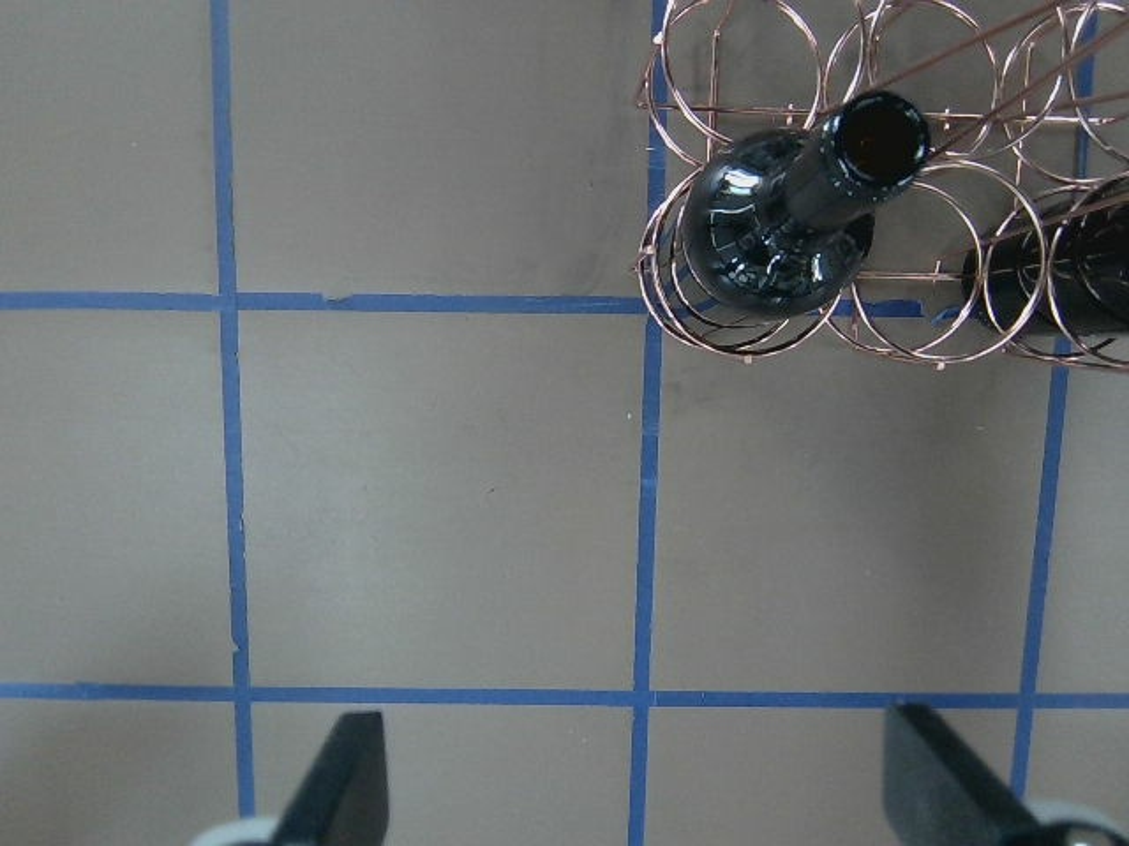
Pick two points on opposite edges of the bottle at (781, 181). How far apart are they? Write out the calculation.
Real span ~ 6.2 cm
Edges: (729, 149), (872, 237)
Apparent span = sqrt((872 - 729)**2 + (237 - 149)**2) = 168 px
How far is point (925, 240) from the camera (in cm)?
46.2
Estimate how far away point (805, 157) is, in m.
0.233
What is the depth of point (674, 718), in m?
0.502
